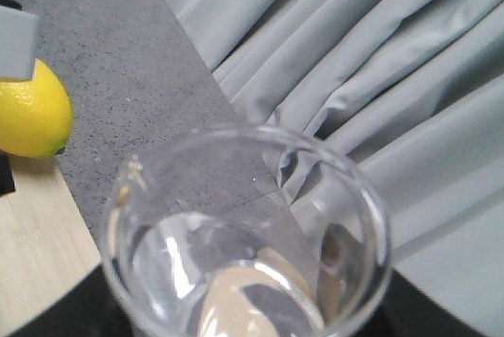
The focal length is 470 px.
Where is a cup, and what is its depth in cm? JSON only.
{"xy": [245, 242], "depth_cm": 12.2}
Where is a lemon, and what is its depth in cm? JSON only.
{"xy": [20, 115], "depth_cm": 30.5}
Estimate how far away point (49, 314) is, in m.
0.076
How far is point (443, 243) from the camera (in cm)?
56.6
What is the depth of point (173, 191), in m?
0.106
